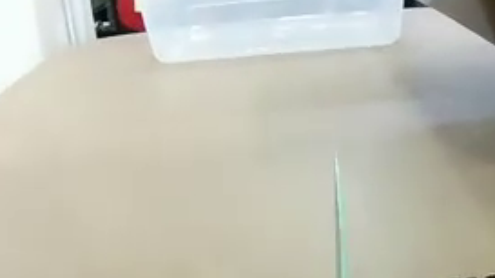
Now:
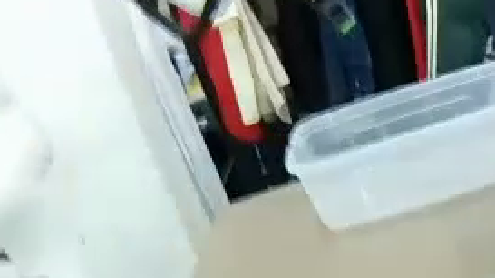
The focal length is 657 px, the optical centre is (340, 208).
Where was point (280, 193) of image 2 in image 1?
[131, 36]
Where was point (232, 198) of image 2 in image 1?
hidden
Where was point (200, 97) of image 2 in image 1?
out of view
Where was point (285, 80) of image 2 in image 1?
out of view
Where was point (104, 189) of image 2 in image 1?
out of view
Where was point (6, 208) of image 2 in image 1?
out of view
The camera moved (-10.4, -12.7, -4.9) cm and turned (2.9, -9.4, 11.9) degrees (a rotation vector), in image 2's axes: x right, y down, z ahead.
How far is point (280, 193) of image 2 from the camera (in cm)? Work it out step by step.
Match in image 1: (131, 36)
Lens distortion: too large to triangulate
Depth by eye ≈ 102.4 cm
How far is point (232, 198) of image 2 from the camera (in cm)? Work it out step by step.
Match in image 1: hidden, so can't triangulate
Depth by eye ≈ 259.7 cm
